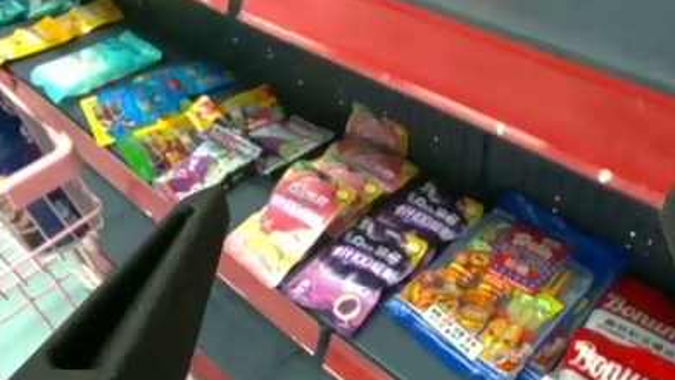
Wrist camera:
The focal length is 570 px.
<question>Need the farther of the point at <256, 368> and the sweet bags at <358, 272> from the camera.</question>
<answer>The point at <256, 368></answer>
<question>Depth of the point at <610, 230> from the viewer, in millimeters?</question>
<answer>647 millimeters</answer>
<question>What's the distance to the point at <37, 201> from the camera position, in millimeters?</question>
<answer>577 millimeters</answer>
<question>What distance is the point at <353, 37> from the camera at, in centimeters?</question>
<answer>29.9 centimeters</answer>
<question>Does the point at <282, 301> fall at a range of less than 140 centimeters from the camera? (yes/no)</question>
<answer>Yes</answer>
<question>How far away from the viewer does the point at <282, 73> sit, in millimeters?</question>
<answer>1001 millimeters</answer>
